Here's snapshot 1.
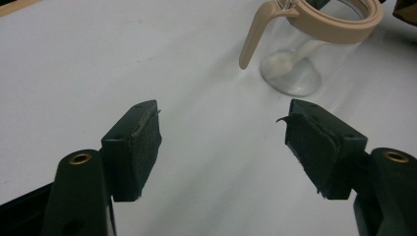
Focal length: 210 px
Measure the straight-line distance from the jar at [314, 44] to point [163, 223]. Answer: 0.198 metres.
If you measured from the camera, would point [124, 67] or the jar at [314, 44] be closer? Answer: The jar at [314, 44].
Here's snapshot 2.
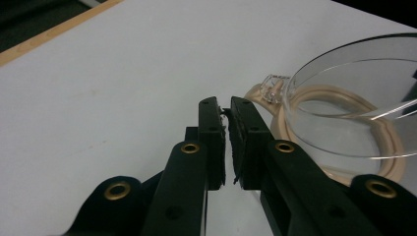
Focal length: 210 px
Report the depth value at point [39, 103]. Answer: 0.241 metres.
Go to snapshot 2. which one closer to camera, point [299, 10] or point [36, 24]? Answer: Point [299, 10].
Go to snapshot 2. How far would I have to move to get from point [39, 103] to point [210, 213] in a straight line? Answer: 0.224 metres.
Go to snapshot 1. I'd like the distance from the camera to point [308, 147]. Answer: 0.085 metres.
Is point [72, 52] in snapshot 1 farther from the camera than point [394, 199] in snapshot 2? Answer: Yes.
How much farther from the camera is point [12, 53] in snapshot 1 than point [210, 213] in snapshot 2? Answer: 0.044 metres.
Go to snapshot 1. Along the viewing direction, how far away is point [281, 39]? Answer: 0.209 metres.
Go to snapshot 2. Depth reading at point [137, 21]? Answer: 0.340 metres.
